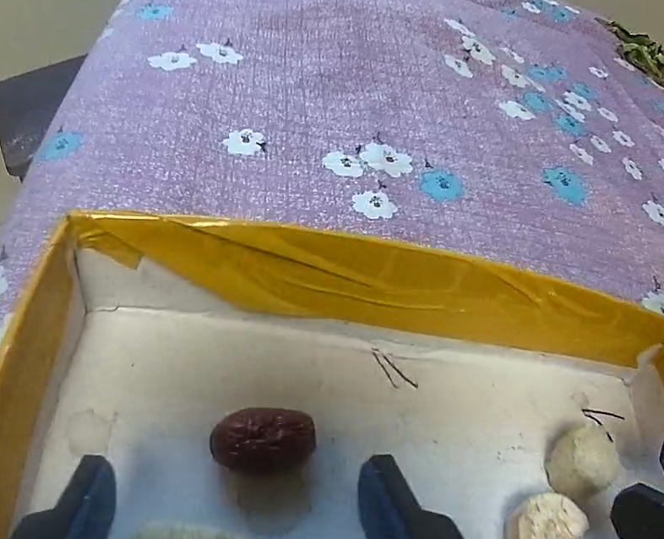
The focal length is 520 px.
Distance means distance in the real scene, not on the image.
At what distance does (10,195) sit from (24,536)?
53.20 inches

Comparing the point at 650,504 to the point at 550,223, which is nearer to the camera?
the point at 650,504

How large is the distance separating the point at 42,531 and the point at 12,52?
1.360 m

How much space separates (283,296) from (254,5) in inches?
10.29

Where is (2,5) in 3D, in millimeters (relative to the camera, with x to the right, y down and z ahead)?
(-731, -663, 935)

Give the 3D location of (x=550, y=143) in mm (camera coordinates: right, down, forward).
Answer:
(135, -79, 292)

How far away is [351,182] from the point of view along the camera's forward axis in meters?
0.236

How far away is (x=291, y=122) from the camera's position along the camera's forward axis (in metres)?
0.256

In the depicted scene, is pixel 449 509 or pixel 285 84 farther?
pixel 285 84

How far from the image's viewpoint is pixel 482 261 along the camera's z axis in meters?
0.157

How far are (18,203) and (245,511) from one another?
0.526 feet

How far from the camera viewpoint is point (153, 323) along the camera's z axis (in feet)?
0.525

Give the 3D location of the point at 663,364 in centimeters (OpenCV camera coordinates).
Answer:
(13.6, 3.3, 17.7)

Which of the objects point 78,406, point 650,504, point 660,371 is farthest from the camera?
point 660,371

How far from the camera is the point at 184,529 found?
0.100 metres

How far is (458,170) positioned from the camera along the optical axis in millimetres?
258

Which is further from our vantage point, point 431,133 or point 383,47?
point 383,47

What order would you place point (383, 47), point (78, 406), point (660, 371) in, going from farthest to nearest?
point (383, 47) → point (660, 371) → point (78, 406)

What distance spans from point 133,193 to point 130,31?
0.518 ft

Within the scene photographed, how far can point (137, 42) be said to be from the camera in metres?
0.280

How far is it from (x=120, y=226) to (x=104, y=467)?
6.7 cm

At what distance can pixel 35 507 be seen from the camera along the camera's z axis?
114 millimetres

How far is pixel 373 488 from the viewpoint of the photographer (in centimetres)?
10.4
